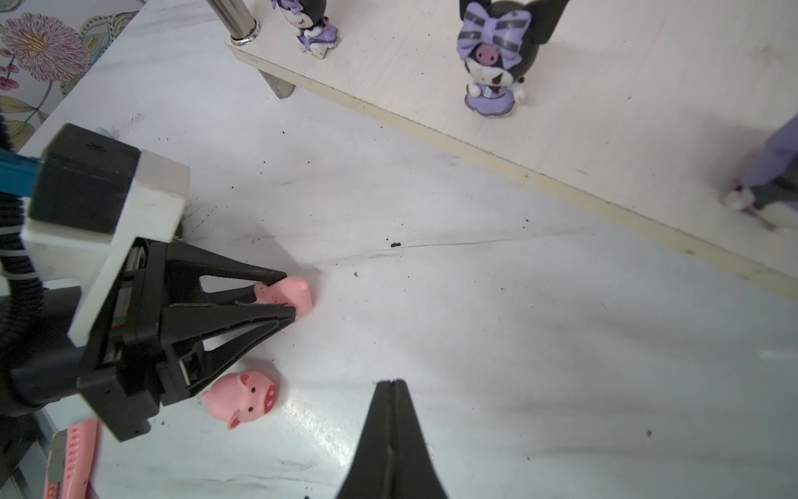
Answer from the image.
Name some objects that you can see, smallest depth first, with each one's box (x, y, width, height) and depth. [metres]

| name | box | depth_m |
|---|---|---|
| purple black figurine | [457, 0, 111, 117] | 0.125 |
| white wooden shelf | [231, 0, 567, 296] | 0.153 |
| pink utility knife | [44, 419, 54, 80] | 0.223 |

